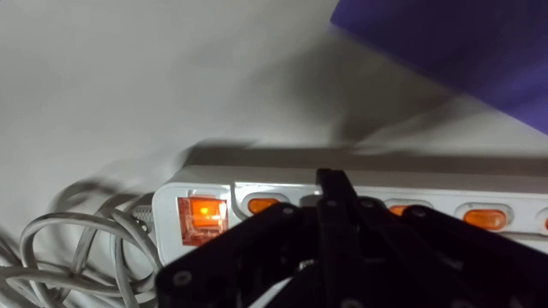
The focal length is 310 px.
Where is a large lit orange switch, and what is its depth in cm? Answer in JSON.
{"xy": [203, 216], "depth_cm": 20.3}
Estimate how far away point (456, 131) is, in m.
0.207
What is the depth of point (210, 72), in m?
0.216
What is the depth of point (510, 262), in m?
0.095
